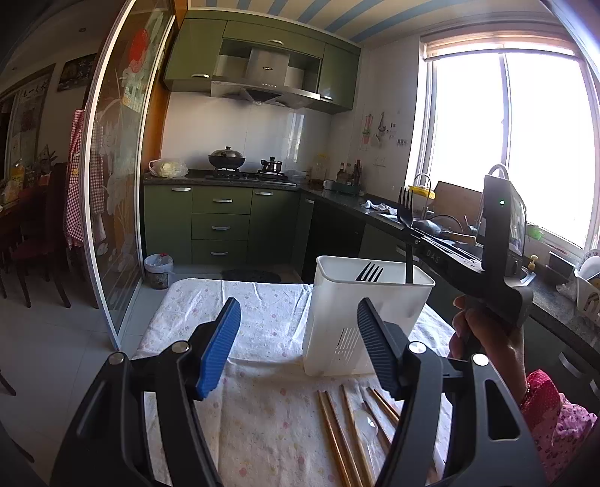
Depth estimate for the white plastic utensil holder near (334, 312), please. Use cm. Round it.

24

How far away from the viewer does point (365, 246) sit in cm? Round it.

113

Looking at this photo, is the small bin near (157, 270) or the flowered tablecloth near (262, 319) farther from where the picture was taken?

small bin

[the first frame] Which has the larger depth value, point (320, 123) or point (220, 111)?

point (320, 123)

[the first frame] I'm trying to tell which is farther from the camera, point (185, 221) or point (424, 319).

point (185, 221)

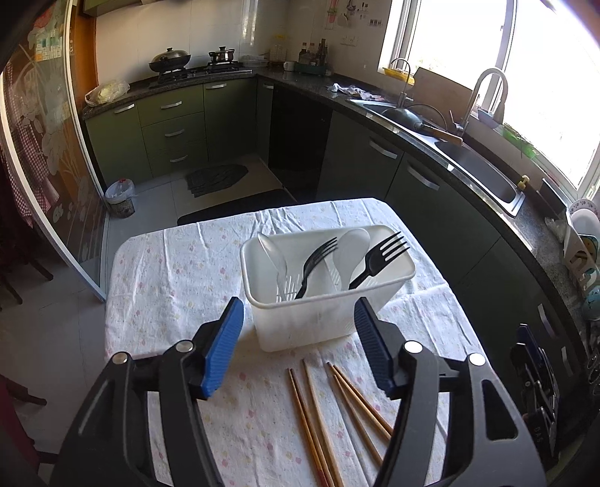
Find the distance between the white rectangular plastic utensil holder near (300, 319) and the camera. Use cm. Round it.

18

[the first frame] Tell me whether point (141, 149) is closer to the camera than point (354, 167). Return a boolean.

true

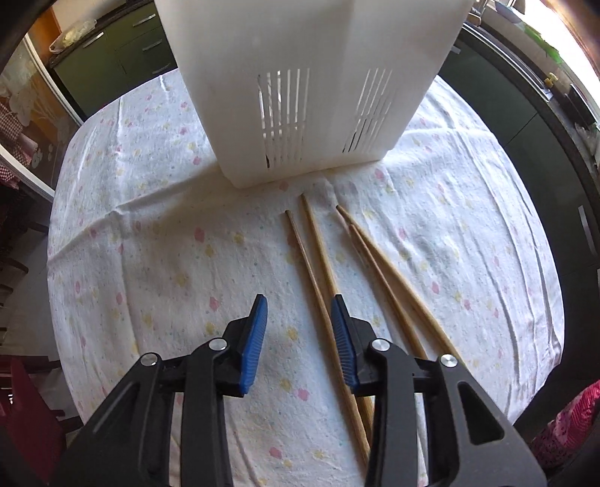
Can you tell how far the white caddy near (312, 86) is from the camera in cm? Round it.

9

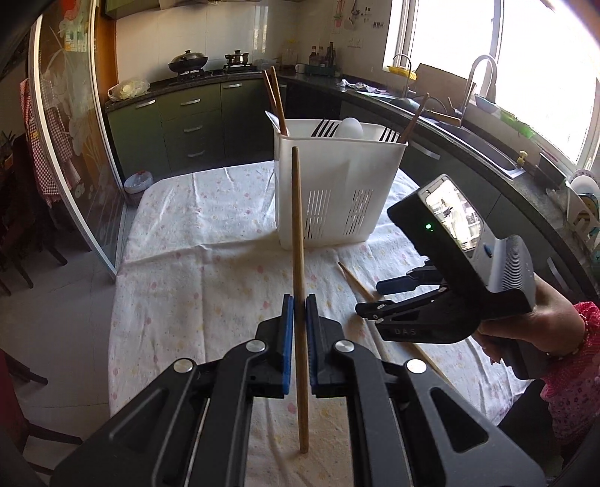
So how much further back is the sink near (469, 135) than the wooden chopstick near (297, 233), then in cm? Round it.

62

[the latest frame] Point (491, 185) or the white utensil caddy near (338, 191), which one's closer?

white utensil caddy near (338, 191)

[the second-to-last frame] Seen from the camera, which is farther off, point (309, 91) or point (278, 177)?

point (278, 177)

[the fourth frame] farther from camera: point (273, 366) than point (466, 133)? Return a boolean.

false

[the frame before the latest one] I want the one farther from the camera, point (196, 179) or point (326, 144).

point (196, 179)

